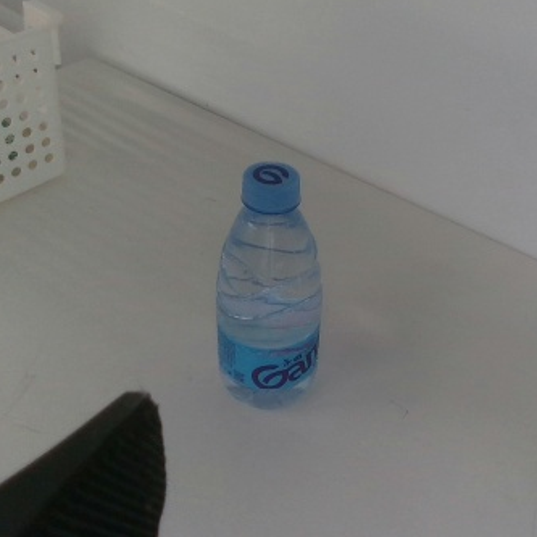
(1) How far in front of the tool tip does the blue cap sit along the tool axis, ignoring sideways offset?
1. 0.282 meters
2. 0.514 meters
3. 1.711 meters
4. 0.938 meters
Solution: 1. 0.282 meters
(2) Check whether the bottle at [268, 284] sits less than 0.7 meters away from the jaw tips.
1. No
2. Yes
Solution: 2. Yes
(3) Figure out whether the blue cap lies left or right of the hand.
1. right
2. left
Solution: 2. left
